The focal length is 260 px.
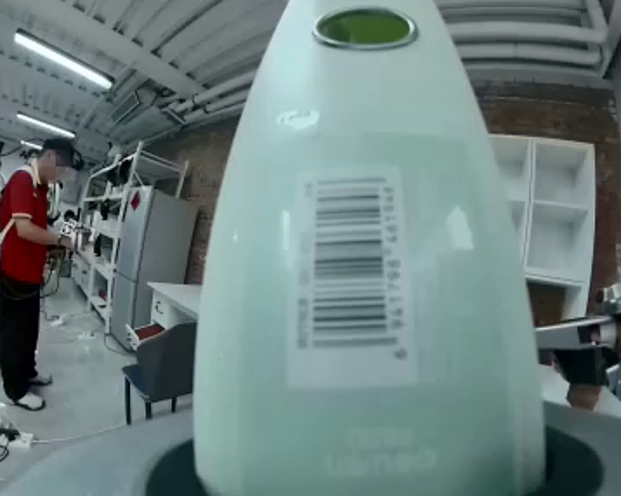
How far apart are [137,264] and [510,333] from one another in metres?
2.73

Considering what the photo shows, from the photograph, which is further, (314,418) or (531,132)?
(531,132)

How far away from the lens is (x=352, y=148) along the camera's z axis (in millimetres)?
93

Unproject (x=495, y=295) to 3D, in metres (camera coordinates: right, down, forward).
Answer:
(0.054, 0.014, 0.064)

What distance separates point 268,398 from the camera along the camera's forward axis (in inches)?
2.64

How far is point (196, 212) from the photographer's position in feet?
8.88

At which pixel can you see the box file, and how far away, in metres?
(373, 259), 0.076 metres

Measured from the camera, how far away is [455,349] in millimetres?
61

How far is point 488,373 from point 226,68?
3265mm

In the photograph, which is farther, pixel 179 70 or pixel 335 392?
pixel 179 70

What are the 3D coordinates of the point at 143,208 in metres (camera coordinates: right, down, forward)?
(-1.536, -0.362, 2.323)

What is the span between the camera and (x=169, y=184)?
11.130ft

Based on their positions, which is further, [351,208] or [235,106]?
[235,106]

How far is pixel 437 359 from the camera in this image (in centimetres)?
6.1

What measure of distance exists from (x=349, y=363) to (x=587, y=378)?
356 millimetres

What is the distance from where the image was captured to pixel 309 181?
0.298 ft

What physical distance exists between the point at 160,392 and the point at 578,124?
2587 mm

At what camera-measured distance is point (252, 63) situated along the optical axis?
2.38 metres
